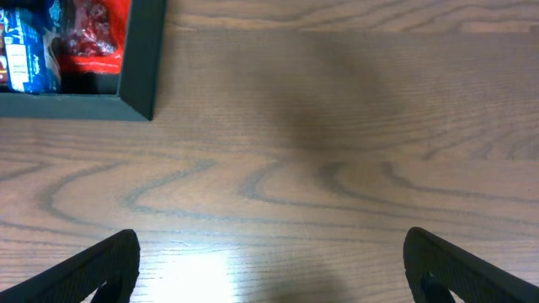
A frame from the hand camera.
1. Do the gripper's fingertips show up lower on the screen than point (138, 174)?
yes
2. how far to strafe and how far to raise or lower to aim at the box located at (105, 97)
5.9 inches to the left, then 0.5 inches up
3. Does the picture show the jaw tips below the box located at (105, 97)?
yes
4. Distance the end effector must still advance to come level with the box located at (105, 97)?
6.8 inches
